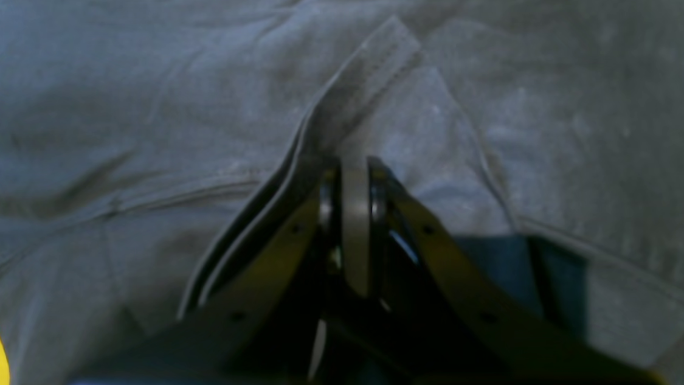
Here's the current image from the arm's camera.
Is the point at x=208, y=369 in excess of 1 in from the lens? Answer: yes
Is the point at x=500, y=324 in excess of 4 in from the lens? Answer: no
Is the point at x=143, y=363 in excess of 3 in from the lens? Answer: no
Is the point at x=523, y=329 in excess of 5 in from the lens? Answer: no
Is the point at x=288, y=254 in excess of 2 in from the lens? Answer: yes
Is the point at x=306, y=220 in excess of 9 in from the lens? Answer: no
